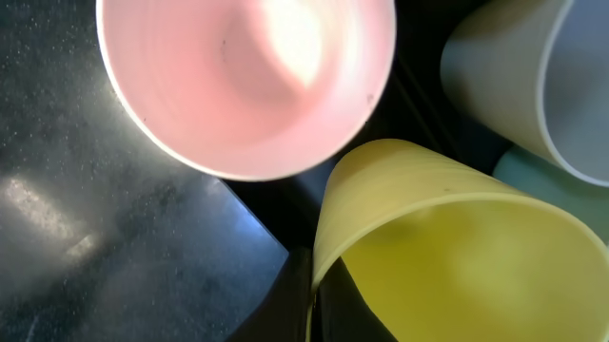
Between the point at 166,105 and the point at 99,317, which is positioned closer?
the point at 166,105

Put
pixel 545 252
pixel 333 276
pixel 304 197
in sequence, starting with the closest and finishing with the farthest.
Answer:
pixel 333 276 < pixel 545 252 < pixel 304 197

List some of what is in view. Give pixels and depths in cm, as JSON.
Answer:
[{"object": "pink cup", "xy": [246, 77], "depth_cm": 15.3}]

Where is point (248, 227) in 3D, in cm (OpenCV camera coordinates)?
(-3.0, 3.4, 18.8)

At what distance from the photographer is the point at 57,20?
0.491 feet

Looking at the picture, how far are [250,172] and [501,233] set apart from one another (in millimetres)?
99

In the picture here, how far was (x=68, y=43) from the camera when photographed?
15.3 centimetres

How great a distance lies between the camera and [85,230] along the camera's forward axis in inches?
7.09

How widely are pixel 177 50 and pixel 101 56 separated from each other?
7.7 cm

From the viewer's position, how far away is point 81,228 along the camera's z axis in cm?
18.0

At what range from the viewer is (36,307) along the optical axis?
192 mm

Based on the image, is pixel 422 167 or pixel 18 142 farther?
pixel 18 142

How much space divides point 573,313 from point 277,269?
0.472ft

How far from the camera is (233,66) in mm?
150

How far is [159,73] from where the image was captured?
9.5cm

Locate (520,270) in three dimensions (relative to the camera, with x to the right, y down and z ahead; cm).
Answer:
(8.0, 3.5, 11.0)

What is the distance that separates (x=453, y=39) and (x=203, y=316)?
221mm

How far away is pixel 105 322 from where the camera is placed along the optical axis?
199mm
